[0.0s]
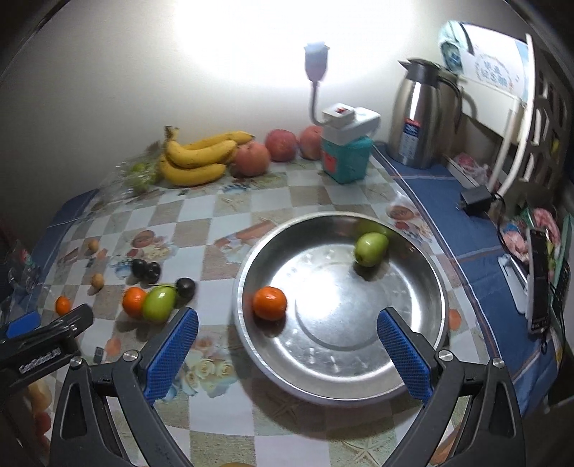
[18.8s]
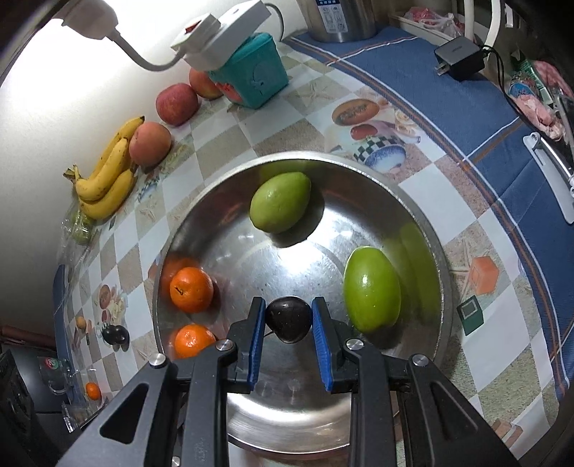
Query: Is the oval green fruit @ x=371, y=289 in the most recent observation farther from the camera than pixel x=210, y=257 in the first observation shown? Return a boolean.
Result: False
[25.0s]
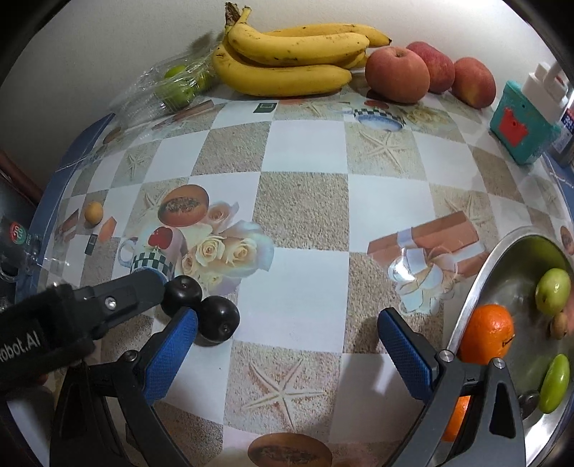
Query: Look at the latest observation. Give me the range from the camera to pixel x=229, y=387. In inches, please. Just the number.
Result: 4.5
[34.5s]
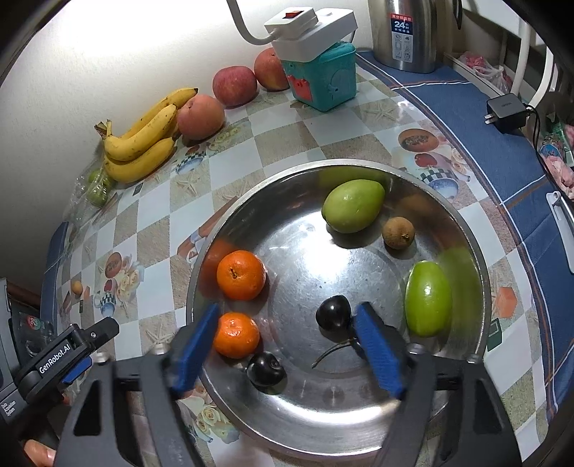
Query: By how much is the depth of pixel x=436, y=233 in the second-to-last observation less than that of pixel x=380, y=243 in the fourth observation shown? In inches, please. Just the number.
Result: 1.8
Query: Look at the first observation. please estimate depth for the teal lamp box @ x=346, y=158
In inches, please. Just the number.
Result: 14.0
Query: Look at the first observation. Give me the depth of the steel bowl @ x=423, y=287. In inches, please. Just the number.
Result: 8.9
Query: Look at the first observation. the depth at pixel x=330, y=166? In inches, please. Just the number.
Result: 15.4
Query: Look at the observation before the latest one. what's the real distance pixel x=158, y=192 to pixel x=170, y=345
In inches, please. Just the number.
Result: 6.1
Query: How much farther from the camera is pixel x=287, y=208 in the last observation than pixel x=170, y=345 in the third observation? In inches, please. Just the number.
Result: 4.6
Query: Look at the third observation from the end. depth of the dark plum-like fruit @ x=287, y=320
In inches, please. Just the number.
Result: 4.5
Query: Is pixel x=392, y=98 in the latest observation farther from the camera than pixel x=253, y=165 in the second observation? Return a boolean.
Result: True
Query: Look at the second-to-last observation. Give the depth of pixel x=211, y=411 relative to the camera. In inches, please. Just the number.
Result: 4.3
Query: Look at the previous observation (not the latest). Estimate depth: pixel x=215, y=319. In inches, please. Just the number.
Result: 4.4
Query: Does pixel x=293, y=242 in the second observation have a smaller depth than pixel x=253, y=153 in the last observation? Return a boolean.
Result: True
